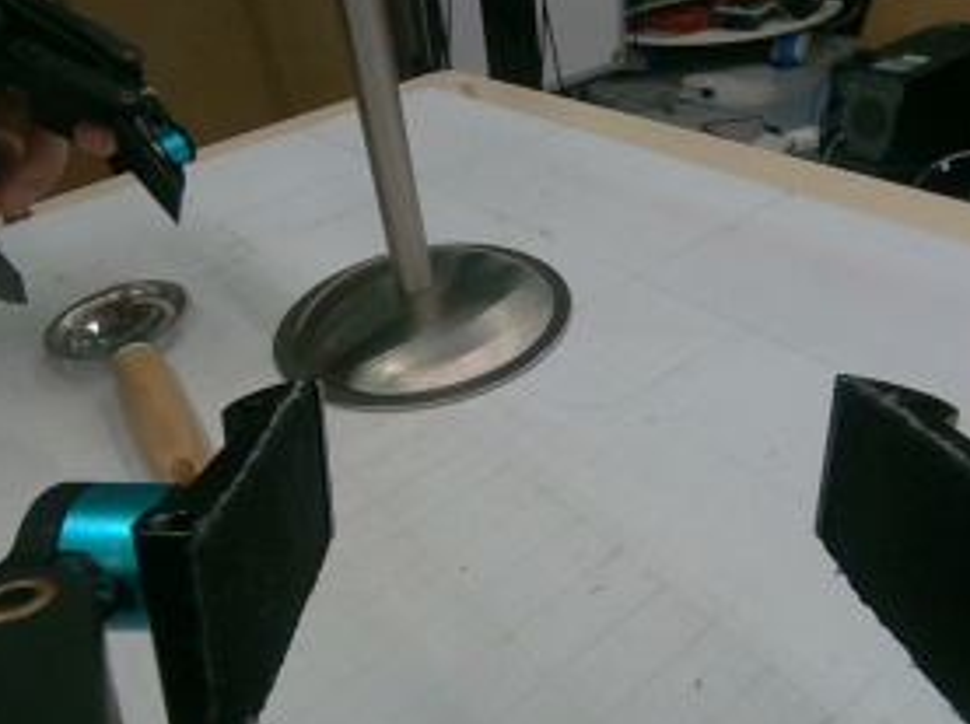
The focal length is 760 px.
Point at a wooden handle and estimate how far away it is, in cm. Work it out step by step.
Position in the image: (166, 421)
Edge pixels: (135, 423), (186, 401)
Size in the image = √((186 - 135)² + (423 - 401)²) = 56 px
True size ≈ 2.2 cm
Distance = focal length · true size / size in the image = 760 · 2.2 / 56 = 29.9 cm
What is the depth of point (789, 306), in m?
0.349
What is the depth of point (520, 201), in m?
0.477
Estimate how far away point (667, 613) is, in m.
0.229
